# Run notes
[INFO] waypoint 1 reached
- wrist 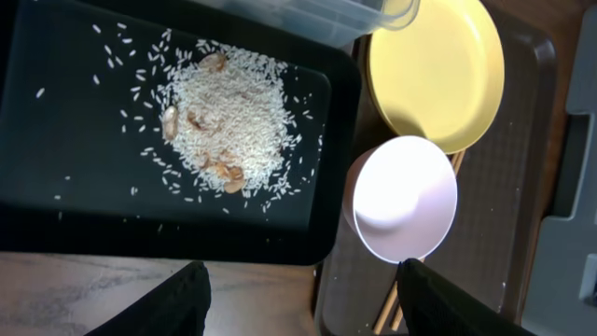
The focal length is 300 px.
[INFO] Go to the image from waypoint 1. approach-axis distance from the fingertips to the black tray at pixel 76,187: 12.6 centimeters
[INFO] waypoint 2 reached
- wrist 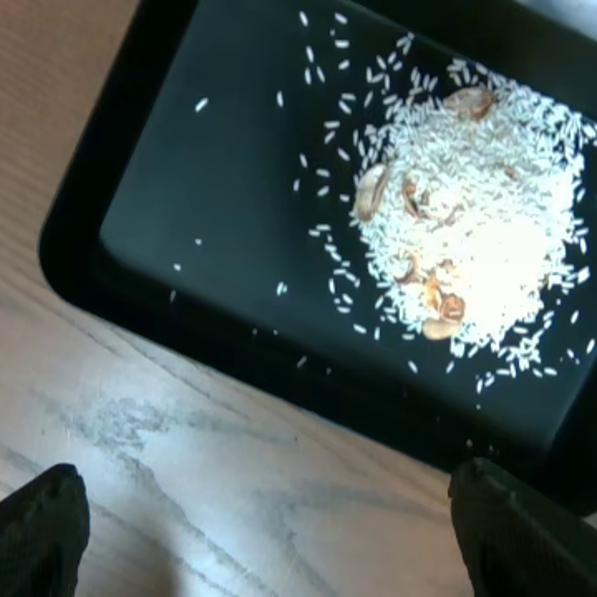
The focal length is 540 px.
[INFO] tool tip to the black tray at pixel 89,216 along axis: 16.4 centimeters
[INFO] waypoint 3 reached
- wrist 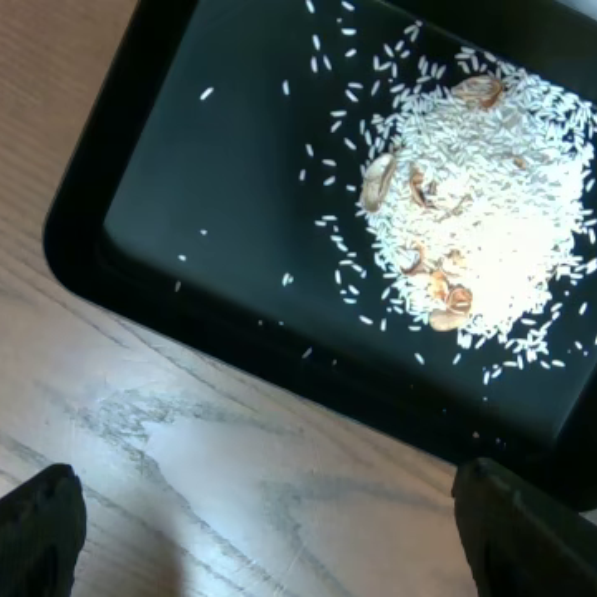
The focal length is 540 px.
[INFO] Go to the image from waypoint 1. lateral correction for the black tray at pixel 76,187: left
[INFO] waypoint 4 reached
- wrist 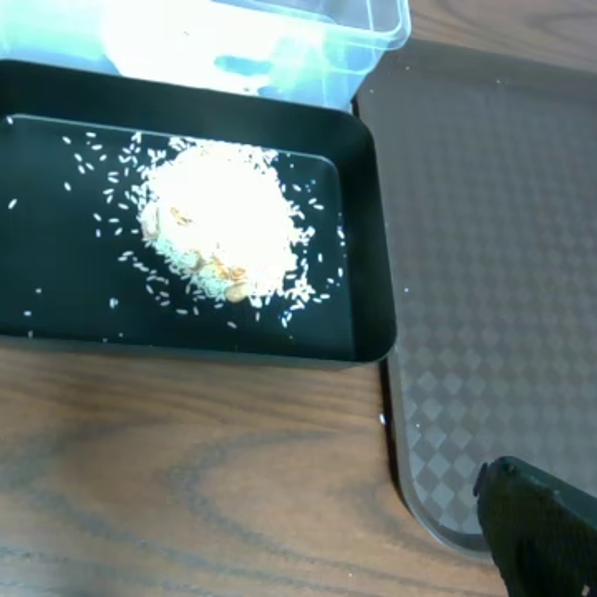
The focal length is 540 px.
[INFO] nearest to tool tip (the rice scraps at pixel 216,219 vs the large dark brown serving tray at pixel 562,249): the rice scraps
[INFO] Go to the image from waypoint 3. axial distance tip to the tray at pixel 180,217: 17.4 centimeters
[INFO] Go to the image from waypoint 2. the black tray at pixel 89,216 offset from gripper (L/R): left 7.9 centimeters
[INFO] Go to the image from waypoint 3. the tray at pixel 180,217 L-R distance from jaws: left 3.9 centimeters
